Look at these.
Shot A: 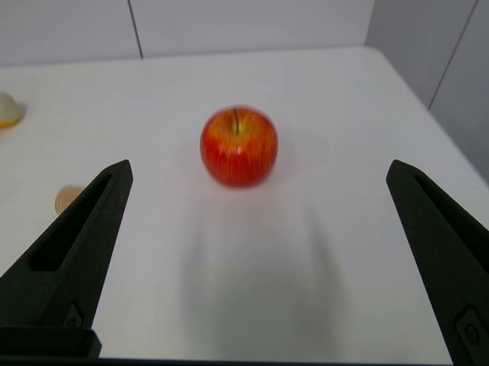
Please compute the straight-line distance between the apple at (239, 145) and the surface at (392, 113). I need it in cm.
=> 25.7
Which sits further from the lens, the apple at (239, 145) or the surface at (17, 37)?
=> surface at (17, 37)
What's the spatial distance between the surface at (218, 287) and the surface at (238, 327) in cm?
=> 3.7
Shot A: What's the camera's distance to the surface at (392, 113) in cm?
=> 45.7
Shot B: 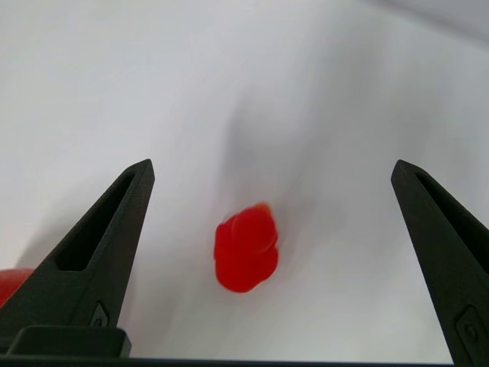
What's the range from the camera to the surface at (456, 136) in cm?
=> 26.3
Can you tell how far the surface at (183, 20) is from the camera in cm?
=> 26.9
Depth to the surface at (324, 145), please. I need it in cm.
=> 25.2
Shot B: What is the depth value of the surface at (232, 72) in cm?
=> 26.1
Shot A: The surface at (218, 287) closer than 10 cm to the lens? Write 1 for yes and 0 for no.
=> 0
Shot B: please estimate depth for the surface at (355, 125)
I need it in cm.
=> 25.8
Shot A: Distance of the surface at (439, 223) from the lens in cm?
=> 9.6
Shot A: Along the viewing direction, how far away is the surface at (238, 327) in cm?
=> 24.8
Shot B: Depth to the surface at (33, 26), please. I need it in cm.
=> 25.8
